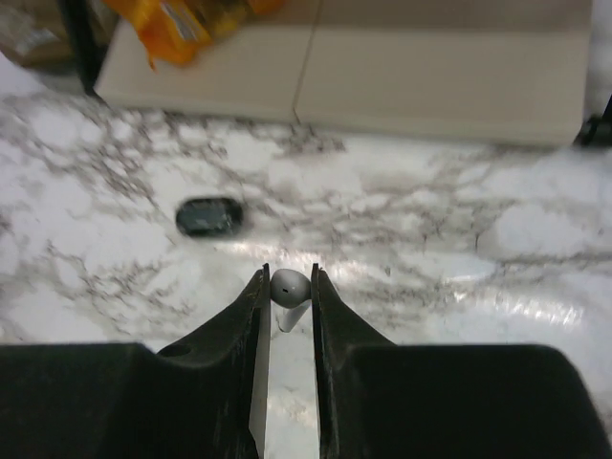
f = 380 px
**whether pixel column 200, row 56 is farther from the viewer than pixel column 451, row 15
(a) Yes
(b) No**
a

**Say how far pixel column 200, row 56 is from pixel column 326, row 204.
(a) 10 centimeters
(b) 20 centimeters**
b

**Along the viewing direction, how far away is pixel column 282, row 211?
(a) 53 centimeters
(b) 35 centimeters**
b

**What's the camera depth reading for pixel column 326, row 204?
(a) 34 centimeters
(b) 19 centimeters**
a

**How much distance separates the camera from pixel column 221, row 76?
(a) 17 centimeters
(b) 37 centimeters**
b

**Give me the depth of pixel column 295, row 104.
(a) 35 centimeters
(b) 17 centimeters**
a

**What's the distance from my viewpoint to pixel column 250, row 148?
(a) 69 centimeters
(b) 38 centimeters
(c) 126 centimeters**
b

